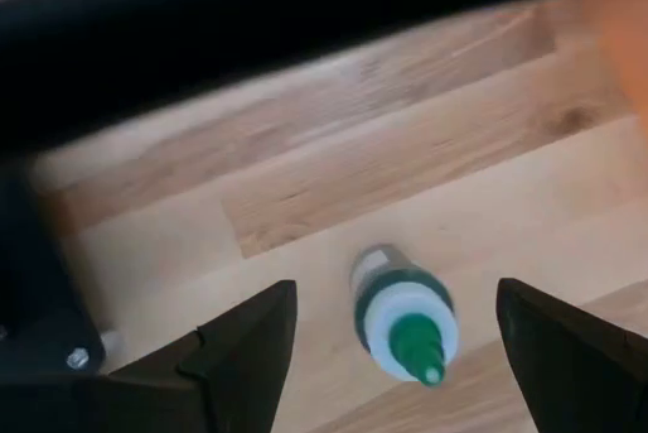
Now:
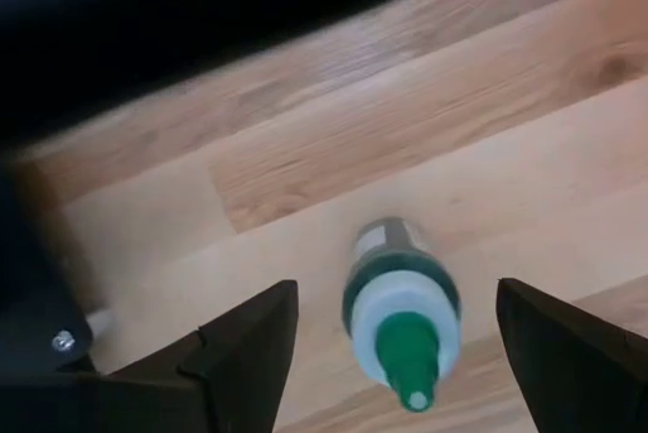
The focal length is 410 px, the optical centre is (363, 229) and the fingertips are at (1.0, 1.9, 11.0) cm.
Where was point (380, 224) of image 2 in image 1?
[377, 248]
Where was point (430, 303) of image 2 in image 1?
[433, 307]
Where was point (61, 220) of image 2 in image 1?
[77, 245]
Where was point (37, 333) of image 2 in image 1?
[53, 350]
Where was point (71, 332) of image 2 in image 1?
[86, 349]
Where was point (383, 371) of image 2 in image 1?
[400, 360]
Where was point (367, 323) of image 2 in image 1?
[382, 324]
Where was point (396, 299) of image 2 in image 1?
[404, 303]
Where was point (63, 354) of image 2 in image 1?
[78, 370]
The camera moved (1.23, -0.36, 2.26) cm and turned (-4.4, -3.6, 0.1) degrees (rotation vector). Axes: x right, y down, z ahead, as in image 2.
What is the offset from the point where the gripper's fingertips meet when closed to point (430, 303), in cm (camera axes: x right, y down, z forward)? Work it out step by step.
Same point in image 1: (433, 307)
Lens distortion: small
Corrected for the turn = (433, 307) rotated by (4.4, 3.6, -0.1) degrees = (459, 275)
Disparity in x = 459 − 430 = 29 px
Pixels from centre = 459 − 363 = 96 px
Depth = (focal length × move right − pixels from centre × move ahead) / disparity = (410 × 1.23 − 96 × 2.26) / 29 = (504.3 − 216.96) / 29 = 287.34 / 29 = 9.9 cm
Right of the camera = (x − centre x) × depth / focal length = (430 − 363) × 9.9 / 410 = 1.6 cm
Down from the camera = (y − centre y) × depth / focal length = (303 − 229) × 9.9 / 410 = 1.8 cm
Offset = (right, down, depth) − fingertips = (1.6, 1.8, 9.9) − (1.0, 1.9, 11.0) = (0.6, -0.1, -1.1) cm
Between the fingers? yes
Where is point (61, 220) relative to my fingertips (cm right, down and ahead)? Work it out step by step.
Same point in image 1: (77, 245)
Lens distortion: small
Corrected for the turn = (77, 245) rotated by (4.4, 3.6, -0.1) degrees = (114, 214)
Disparity in x = 114 − 61 = 53 px
Pixels from centre = 114 − 363 = -249 px
Depth = (focal length × move right − pixels from centre × move ahead) / disparity = (410 × 1.23 − (-249) × 2.26) / 53 = (504.3 − (-562.74)) / 53 = 1067.04 / 53 = 20.1 cm
Right of the camera ≈ -15.0 cm
Down from the camera ≈ -0.4 cm
Offset = (right, down, depth) − fingertips = (-15.0, -0.4, 20.1) − (1.0, 1.9, 11.0) = (-16.0, -2.3, 9.1) cm
Between the fingers? no
